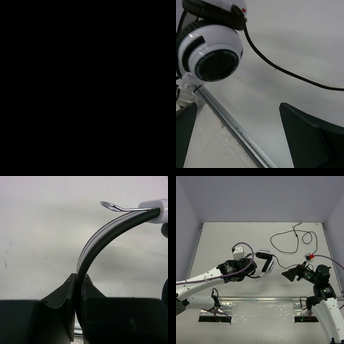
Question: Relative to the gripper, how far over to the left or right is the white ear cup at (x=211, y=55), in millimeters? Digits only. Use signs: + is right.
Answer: -36

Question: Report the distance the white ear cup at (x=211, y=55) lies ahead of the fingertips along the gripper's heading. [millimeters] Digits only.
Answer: 76

